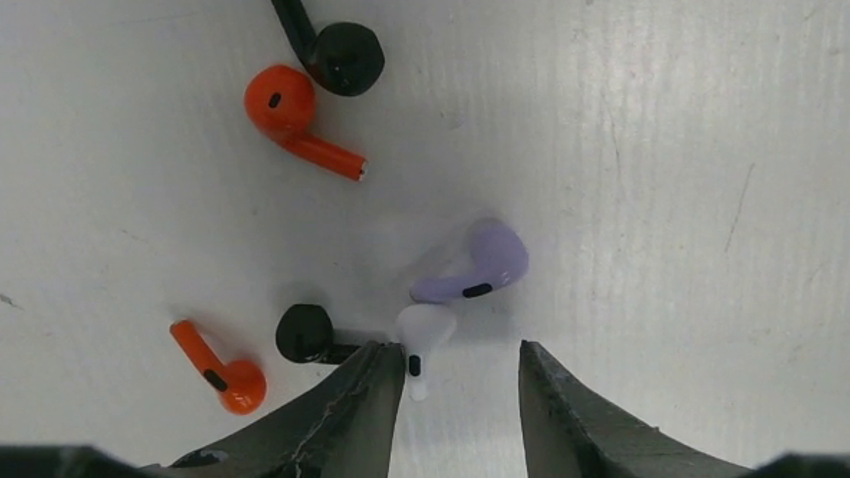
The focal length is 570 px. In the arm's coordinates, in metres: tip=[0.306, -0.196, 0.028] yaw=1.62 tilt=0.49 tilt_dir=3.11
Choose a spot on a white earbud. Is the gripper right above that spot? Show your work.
White earbud: pixel (427, 327)
Going straight down, the gripper lands at: (453, 332)
Error right in the picture ≈ -0.008 m
Error up in the picture ≈ 0.002 m
Picture right, in the arm's axes = (cos(yaw), sin(yaw)) = (cos(1.62), sin(1.62)) = (-0.049, 0.999)
Picture up, in the arm's axes = (-sin(yaw), cos(yaw)) = (-0.999, -0.049)
Move = error right × picture right + error up × picture up = -0.008 × (-0.049, 0.999) + 0.002 × (-0.999, -0.049) = (-0.002, -0.008) m
Target = tip + move = (0.306, -0.196) + (-0.002, -0.008) = (0.304, -0.204) m
Length of the move = √((-0.002)² + (-0.008)²) = 0.008 m
Lined up (within 0.02 m)? 0.008 < 0.02, so yes
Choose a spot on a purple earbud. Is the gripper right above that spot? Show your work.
Purple earbud: pixel (500, 256)
Going straight down, the gripper lands at: (453, 332)
Error right in the picture ≈ 0.011 m
Error up in the picture ≈ 0.024 m
Picture right, in the arm's axes = (cos(yaw), sin(yaw)) = (cos(1.62), sin(1.62)) = (-0.049, 0.999)
Picture up, in the arm's axes = (-sin(yaw), cos(yaw)) = (-0.999, -0.049)
Move = error right × picture right + error up × picture up = 0.011 × (-0.049, 0.999) + 0.024 × (-0.999, -0.049) = (-0.025, 0.010) m
Target = tip + move = (0.306, -0.196) + (-0.025, 0.010) = (0.281, -0.186) m
Length of the move = √((-0.025)² + 0.010²) = 0.027 m
Lined up (within 0.02 m)? 0.027 ≥ 0.02, so no
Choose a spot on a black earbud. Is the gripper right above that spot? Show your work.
Black earbud: pixel (343, 56)
Going straight down, the gripper lands at: (453, 332)
Error right in the picture ≈ -0.024 m
Error up in the picture ≈ 0.073 m
Picture right, in the arm's axes = (cos(yaw), sin(yaw)) = (cos(1.62), sin(1.62)) = (-0.049, 0.999)
Picture up, in the arm's axes = (-sin(yaw), cos(yaw)) = (-0.999, -0.049)
Move = error right × picture right + error up × picture up = -0.024 × (-0.049, 0.999) + 0.073 × (-0.999, -0.049) = (-0.072, -0.028) m
Target = tip + move = (0.306, -0.196) + (-0.072, -0.028) = (0.234, -0.224) m
Length of the move = √((-0.072)² + (-0.028)²) = 0.077 m
Lined up (within 0.02 m)? 0.077 ≥ 0.02, so no
